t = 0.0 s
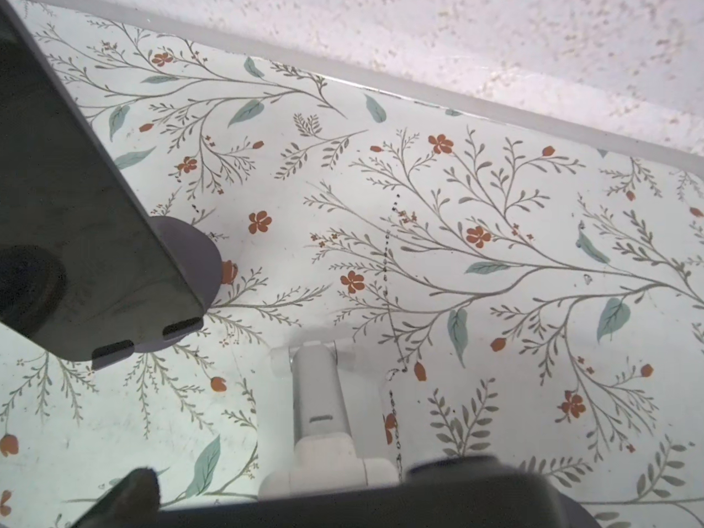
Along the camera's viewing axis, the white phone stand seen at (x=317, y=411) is 14 centimetres out.
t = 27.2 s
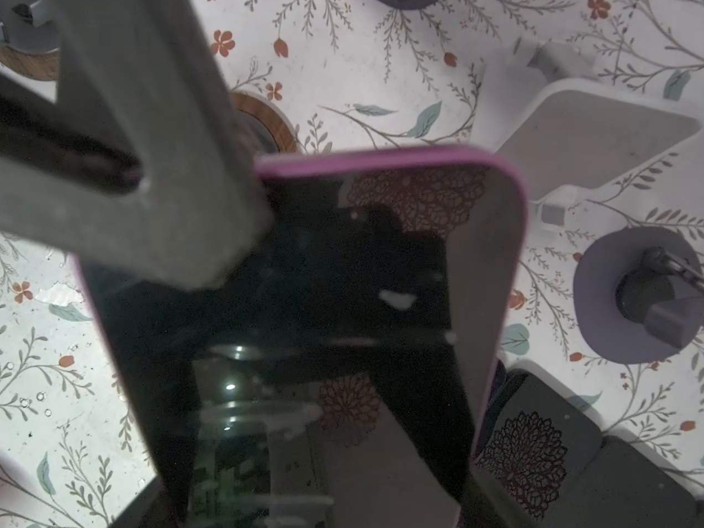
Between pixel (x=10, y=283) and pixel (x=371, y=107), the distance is 27 centimetres.
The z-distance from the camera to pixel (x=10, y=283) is 24 centimetres.
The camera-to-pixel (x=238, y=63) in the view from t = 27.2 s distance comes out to 24 centimetres.
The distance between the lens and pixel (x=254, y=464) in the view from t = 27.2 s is 7 centimetres.
